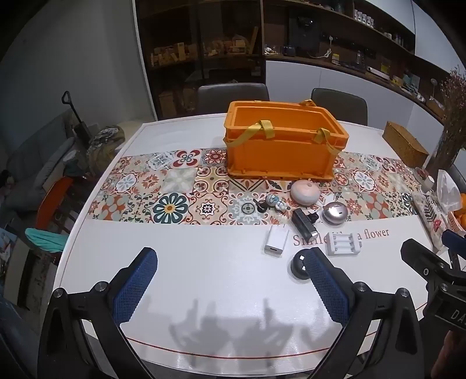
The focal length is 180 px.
**Question:** Can u tell how long the white adapter at x=277, y=236 is
(in m) A rough figure will do. Digits only.
**Answer:** 0.06

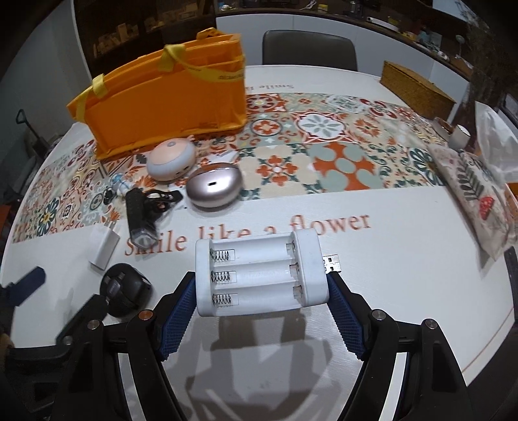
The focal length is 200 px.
**Question:** Can u tell how long the white charger at x=272, y=272 is
(in m) A rough figure will do. Digits only.
**Answer:** 0.07

